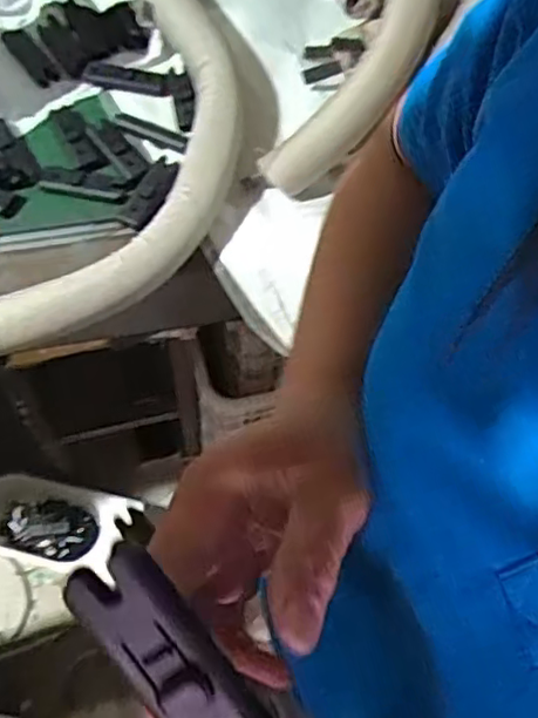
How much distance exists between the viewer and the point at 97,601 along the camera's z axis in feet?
0.65

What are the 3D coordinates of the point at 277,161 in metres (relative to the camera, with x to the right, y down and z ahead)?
(0.007, -0.173, 0.654)

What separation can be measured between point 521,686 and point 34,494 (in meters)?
1.25

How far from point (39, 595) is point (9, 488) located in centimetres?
20.2

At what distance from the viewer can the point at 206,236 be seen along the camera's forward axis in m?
0.63

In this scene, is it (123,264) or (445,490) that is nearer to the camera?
(445,490)

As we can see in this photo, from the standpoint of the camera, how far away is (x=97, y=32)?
757 millimetres

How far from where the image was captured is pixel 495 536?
0.22 m

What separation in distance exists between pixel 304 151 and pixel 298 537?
1.571ft

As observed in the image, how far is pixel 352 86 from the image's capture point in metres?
0.62

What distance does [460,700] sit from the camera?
0.781 feet

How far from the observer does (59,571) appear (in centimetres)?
129.9

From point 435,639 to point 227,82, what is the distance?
0.56 meters

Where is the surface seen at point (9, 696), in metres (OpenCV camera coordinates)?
(-0.391, 0.510, 1.075)

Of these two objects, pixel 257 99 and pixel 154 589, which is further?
pixel 257 99

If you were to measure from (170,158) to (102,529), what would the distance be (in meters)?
0.83

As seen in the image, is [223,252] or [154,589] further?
[223,252]

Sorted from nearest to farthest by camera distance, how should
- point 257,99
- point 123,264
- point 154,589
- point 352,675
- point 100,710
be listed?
point 154,589, point 352,675, point 123,264, point 257,99, point 100,710

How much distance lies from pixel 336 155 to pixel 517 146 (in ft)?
1.43

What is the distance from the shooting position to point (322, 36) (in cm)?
85.0

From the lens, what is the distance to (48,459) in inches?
56.55

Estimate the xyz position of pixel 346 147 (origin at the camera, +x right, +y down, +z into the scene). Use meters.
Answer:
(0.067, -0.184, 0.653)

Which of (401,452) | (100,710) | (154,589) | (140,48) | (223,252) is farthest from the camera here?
(100,710)
